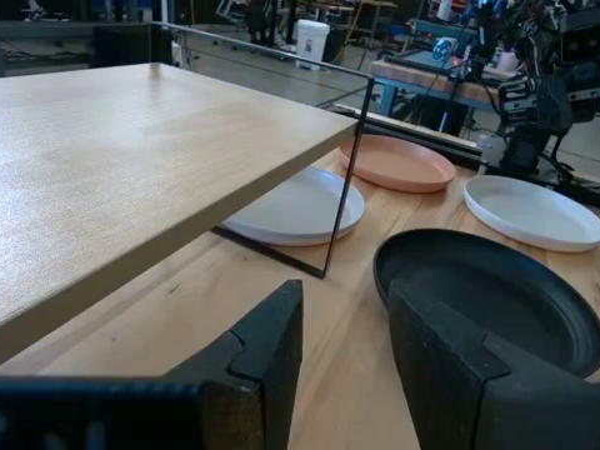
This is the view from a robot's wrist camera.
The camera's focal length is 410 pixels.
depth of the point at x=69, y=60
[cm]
Depth: 347.6 centimetres.
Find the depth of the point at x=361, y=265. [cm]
Approximately 40.0 centimetres.
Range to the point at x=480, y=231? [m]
Its depth is about 0.496 metres.
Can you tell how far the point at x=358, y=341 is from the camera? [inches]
Roughly 12.3 inches.
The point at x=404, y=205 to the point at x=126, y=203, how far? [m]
roughly 0.431 metres
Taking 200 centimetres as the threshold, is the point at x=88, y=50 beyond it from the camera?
Yes.
